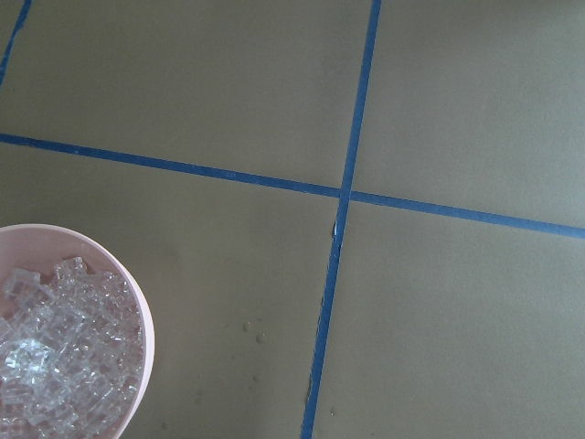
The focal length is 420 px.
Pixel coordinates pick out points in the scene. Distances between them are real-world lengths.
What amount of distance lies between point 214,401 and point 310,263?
15.8 cm

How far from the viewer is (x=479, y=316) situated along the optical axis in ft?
1.343

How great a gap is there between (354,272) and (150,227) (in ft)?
0.696

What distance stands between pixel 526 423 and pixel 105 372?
38.1 cm

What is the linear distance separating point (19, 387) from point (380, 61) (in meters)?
0.468

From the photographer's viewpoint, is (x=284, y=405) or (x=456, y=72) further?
(x=456, y=72)

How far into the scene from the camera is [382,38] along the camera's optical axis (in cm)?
47.6

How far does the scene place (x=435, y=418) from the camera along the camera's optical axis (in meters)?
0.390

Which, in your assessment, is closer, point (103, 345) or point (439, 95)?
point (103, 345)

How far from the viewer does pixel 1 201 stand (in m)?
0.442

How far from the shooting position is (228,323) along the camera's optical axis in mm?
411

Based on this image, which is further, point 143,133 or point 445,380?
point 143,133

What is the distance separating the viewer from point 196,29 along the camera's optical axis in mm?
482

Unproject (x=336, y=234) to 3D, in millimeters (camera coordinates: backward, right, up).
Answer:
(-429, 44, -17)

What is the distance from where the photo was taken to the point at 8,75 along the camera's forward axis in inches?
18.64

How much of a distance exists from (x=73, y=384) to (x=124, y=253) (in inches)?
5.05

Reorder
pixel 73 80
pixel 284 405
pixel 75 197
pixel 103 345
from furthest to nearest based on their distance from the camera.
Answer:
pixel 73 80 → pixel 75 197 → pixel 284 405 → pixel 103 345

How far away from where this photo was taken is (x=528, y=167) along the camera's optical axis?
44.1 cm

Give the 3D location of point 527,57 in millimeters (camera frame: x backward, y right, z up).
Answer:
(-468, 260, 179)

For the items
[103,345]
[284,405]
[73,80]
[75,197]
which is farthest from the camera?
[73,80]

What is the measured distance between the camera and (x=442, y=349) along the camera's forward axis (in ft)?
1.323

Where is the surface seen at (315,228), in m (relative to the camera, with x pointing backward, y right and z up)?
(-0.430, 0.023, -0.010)

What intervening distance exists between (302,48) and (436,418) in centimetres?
40.4
